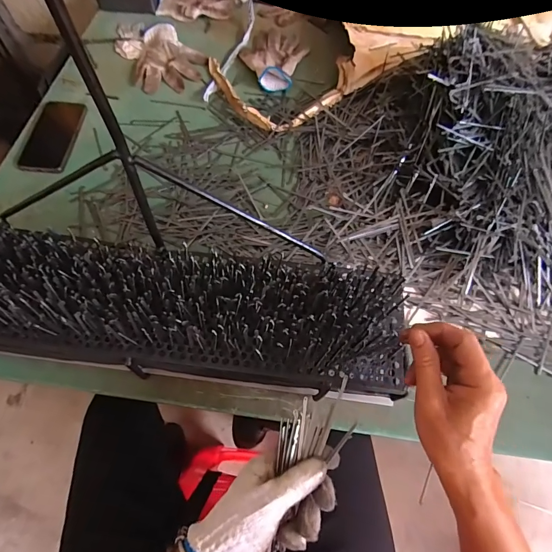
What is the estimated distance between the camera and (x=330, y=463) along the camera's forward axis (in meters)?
0.336

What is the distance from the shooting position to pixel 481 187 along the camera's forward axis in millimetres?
538

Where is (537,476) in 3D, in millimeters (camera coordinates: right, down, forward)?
(733, 564, 999)

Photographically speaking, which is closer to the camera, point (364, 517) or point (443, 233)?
point (364, 517)

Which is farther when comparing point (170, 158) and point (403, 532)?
point (403, 532)

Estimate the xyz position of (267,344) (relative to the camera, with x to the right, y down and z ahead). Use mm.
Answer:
(-9, 77, 398)

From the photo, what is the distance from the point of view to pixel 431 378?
290mm

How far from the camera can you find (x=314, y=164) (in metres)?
0.628

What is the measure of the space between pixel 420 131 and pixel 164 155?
0.453m

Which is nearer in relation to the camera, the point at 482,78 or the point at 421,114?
the point at 482,78

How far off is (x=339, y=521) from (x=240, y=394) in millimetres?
189

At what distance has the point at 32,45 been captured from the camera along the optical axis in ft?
3.969

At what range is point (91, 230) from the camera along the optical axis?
1.828 feet

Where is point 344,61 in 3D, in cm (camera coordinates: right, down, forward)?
(13.5, -42.4, 70.3)

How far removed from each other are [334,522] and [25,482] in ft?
3.061

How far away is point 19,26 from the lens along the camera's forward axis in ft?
3.765

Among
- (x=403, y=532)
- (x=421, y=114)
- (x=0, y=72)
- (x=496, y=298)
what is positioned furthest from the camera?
(x=0, y=72)

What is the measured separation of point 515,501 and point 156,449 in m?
0.974

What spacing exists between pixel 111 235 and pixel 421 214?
488 mm

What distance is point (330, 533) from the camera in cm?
41.7

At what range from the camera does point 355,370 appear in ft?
1.322

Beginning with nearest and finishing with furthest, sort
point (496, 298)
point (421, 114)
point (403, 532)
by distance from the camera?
point (496, 298) → point (421, 114) → point (403, 532)

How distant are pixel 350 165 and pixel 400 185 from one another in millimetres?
96
